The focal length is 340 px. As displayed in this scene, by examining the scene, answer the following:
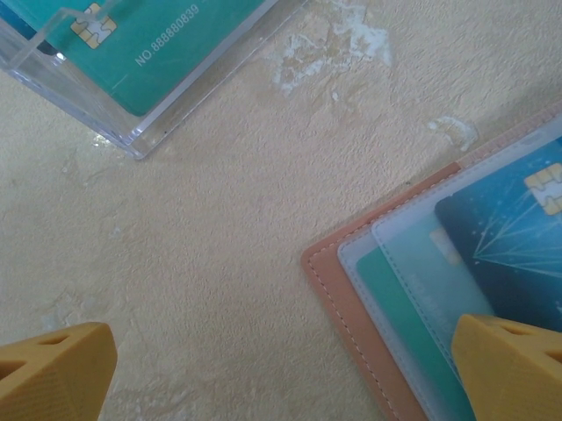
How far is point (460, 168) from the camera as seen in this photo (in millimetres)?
107

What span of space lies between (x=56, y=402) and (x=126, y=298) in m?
0.06

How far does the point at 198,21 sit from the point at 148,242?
0.260 feet

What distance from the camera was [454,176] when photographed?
104 mm

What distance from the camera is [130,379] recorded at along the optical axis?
12.3cm

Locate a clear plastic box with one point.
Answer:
(132, 132)

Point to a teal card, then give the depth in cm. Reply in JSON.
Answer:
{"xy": [412, 320], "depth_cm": 9.8}

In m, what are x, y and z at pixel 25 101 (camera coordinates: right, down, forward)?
(-0.110, -0.047, 0.148)

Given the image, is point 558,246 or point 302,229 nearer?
point 558,246

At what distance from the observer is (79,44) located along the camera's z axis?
0.345ft

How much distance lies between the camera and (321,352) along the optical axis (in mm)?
110

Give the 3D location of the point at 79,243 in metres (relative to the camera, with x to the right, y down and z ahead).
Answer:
(-0.078, 0.014, 0.134)

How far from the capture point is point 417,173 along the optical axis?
0.11m

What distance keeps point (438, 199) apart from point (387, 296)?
3.2cm

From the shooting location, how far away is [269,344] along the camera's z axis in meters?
0.11

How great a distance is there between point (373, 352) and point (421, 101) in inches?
3.24

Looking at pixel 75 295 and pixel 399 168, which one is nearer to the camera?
pixel 399 168

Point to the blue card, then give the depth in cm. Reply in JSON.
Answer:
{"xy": [515, 232], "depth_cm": 9.0}

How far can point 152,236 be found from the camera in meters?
0.13

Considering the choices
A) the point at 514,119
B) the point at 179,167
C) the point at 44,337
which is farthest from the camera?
the point at 179,167
